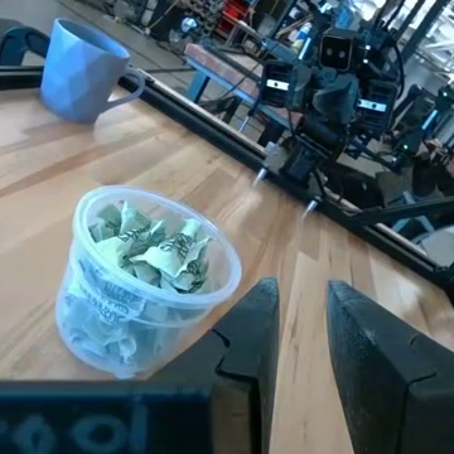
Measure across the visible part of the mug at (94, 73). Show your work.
Real size ≈ 11.9 cm
Opposite edges: (82, 121), (104, 35)
Size in the image = √((104 − 82)² + (121 − 35)²) = 89 px
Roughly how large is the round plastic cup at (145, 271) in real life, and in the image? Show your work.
Real size ≈ 11.9 cm
Opposite edges: (104, 369), (175, 202)
Size in the image = √((175 − 104)² + (369 − 202)²) = 181 px
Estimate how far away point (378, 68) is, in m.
0.584
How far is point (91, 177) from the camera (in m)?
0.429
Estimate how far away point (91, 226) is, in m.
0.231
